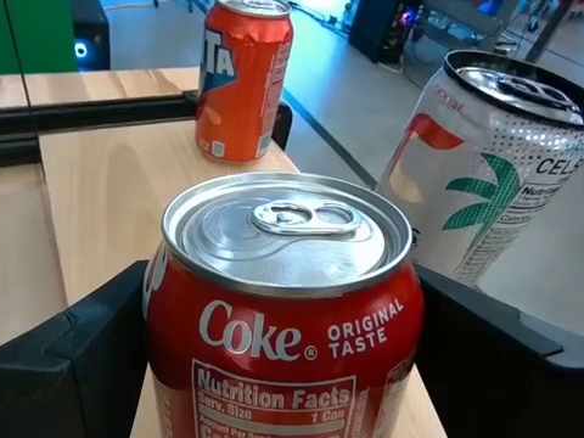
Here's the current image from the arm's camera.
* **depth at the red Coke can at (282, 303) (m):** 0.07
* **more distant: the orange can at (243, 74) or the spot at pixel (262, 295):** orange can at (243, 74)
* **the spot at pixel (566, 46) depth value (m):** 4.13
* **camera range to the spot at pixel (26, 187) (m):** 0.32
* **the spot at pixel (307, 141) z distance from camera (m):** 2.11
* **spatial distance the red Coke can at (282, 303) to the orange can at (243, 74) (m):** 0.24
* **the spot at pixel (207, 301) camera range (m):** 0.07
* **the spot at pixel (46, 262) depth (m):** 0.27
